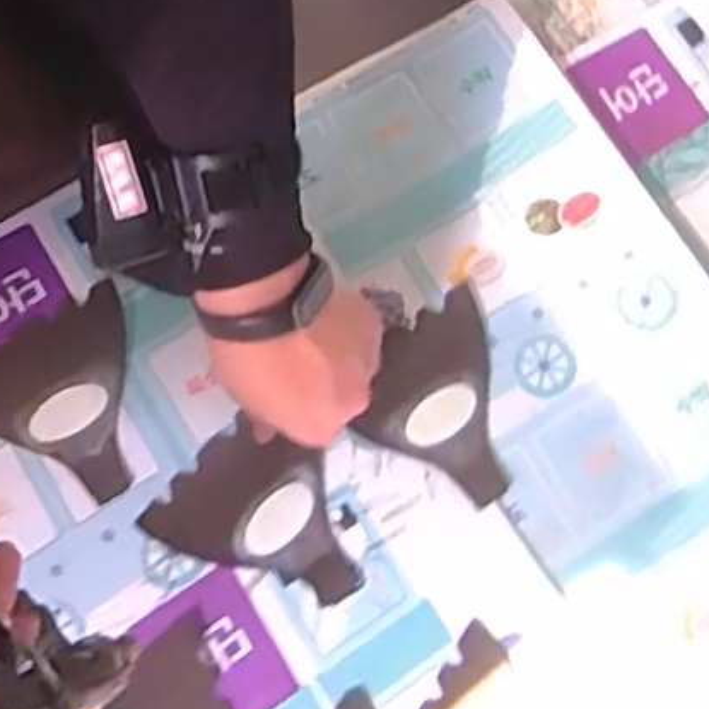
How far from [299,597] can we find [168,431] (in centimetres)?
12.9

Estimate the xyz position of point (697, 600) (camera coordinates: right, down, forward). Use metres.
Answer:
(0.208, 0.145, 0.598)

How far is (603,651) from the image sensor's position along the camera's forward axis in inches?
23.39

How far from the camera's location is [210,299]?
48.7 cm

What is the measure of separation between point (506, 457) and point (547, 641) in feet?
0.357

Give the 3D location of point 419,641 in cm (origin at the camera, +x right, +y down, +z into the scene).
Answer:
(4.0, 16.6, 59.9)

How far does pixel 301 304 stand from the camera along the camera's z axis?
0.486 m

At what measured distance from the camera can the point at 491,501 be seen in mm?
612

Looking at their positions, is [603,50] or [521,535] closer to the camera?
[521,535]

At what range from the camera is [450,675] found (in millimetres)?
594

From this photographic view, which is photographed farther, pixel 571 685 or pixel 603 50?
pixel 603 50

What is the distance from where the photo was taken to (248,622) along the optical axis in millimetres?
604

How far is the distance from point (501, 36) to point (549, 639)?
1.296 ft

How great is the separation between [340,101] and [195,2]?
25.4 cm

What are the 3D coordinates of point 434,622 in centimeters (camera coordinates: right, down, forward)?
(4.9, 15.6, 60.0)

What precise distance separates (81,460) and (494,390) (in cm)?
26.4

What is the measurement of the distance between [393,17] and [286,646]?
48.69 inches

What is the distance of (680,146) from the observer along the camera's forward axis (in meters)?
0.654

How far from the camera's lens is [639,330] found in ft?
2.027

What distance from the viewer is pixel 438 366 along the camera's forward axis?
2.052 ft
